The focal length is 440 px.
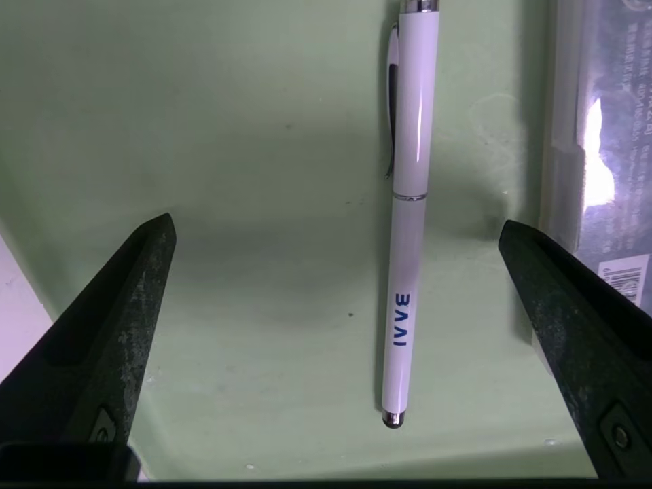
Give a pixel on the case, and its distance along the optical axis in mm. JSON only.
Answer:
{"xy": [622, 136], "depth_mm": 106}

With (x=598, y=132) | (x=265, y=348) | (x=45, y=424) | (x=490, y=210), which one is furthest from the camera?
(x=265, y=348)

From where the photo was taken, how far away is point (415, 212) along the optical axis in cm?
12.3

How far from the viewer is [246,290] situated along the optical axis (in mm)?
139

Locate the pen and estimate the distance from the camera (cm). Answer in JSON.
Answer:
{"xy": [405, 271], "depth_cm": 13.1}

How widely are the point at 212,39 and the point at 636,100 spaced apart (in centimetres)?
9.9

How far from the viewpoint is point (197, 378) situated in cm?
15.5

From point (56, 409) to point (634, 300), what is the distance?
0.470ft

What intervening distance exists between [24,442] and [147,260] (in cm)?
4.7

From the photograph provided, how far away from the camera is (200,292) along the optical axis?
0.14 metres

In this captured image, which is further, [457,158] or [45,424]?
[457,158]

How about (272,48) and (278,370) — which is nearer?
(272,48)

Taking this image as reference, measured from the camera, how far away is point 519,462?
181 mm

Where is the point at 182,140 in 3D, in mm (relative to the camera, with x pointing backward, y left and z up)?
(-116, 39, 28)

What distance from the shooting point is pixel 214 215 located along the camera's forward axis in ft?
0.41

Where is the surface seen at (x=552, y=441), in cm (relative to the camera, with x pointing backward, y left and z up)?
(-17.7, -9.0, -7.8)

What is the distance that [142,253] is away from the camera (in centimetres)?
10.0

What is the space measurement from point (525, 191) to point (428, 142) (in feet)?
0.11

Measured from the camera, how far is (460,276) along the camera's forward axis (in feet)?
0.46
